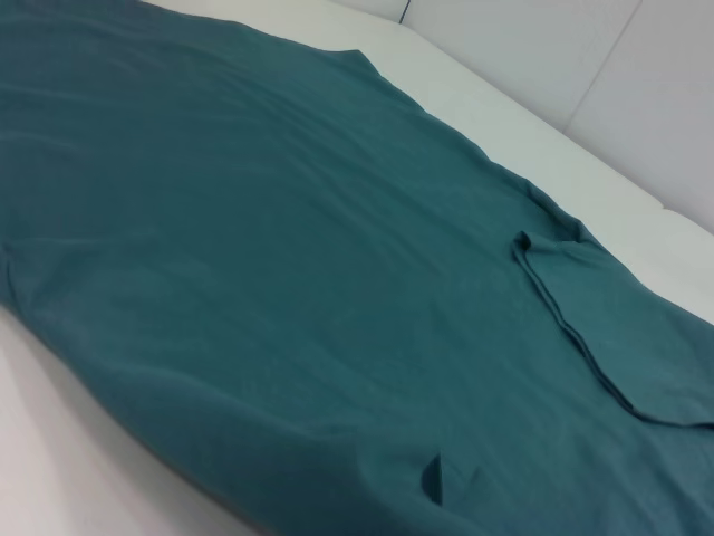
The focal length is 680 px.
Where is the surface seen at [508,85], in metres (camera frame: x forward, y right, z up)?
(1.083, 0.251, 0.297)

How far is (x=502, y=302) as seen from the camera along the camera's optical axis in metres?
0.438

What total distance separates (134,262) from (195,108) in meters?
0.226

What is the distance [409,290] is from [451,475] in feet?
0.458

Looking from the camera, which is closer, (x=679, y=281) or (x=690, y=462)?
(x=690, y=462)

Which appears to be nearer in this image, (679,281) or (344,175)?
(344,175)

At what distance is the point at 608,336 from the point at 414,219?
155 millimetres

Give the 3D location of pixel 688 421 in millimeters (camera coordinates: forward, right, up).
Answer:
(405, 200, -88)

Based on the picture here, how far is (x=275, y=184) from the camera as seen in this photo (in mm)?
450

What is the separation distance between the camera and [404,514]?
24.3 cm

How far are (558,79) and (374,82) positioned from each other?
378 millimetres

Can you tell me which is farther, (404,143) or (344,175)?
(404,143)

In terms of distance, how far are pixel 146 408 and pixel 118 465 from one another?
0.070 feet

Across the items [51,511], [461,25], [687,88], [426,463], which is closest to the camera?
[51,511]

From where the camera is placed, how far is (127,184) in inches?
14.55

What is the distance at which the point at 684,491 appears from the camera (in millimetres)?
347

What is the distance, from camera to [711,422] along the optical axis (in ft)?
1.362

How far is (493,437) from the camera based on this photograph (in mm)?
315

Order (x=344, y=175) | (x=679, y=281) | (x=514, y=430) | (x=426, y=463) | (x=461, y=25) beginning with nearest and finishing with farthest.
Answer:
1. (x=426, y=463)
2. (x=514, y=430)
3. (x=344, y=175)
4. (x=679, y=281)
5. (x=461, y=25)

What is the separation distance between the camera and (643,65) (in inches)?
36.52

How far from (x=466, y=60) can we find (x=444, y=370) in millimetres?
901

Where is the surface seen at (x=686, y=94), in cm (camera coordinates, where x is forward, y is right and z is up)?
(88.8, 43.6, 23.1)

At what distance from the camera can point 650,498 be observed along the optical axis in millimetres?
331
